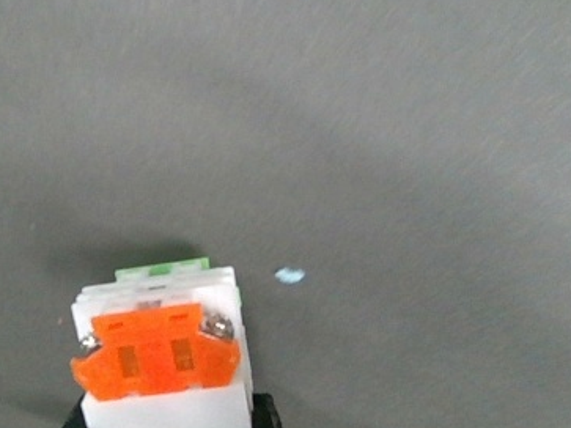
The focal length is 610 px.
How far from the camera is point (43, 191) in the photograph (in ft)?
0.495

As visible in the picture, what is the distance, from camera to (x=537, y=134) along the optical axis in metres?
0.155

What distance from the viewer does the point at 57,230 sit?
15.4 cm

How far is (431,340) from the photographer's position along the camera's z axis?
0.169 m

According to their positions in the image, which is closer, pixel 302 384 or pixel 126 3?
pixel 126 3

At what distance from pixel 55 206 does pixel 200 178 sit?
0.038 metres

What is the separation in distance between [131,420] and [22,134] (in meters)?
0.075

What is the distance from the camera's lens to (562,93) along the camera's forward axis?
153 millimetres

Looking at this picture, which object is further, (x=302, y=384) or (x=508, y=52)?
(x=302, y=384)

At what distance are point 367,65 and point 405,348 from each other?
76 millimetres

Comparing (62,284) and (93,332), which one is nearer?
(93,332)

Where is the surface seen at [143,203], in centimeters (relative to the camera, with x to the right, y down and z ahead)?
(-3.6, -0.3, 15.4)

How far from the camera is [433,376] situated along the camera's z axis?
0.172 meters

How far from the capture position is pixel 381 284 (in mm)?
164

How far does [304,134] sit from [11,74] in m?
0.073

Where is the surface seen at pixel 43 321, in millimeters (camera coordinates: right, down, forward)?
(-67, 30, 161)

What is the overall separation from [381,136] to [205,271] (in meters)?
0.054

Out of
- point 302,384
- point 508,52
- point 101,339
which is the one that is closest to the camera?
point 101,339

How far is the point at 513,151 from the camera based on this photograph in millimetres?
156

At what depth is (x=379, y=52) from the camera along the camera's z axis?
5.79 inches

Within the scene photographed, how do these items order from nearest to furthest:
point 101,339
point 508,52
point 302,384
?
1. point 101,339
2. point 508,52
3. point 302,384

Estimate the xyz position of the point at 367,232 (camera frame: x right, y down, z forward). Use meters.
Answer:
(0.020, 0.005, 0.159)

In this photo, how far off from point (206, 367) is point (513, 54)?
10.1 centimetres
